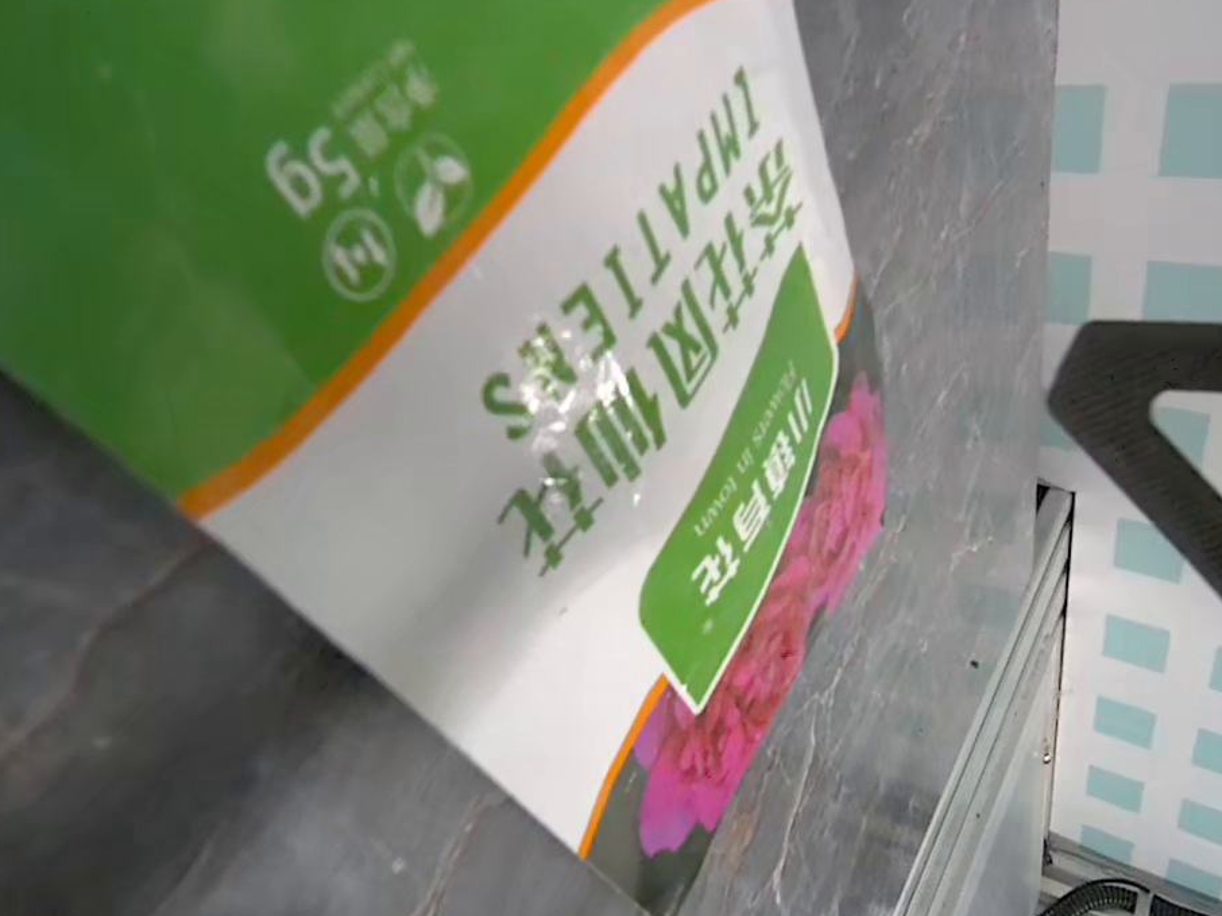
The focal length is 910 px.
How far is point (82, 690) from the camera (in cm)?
7.0
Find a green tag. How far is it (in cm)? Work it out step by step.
Pixel: (714, 567)
Endpoints: (667, 667), (826, 321)
Apparent span = √((826 − 667)² + (667 − 321)²) = 381 px
Physical span ≈ 6.4 cm
Depth = focal length × physical span ÷ apparent span = 910 × 6.4 ÷ 381 = 15.3 cm
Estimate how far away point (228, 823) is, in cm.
8.3
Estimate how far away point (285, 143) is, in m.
0.07
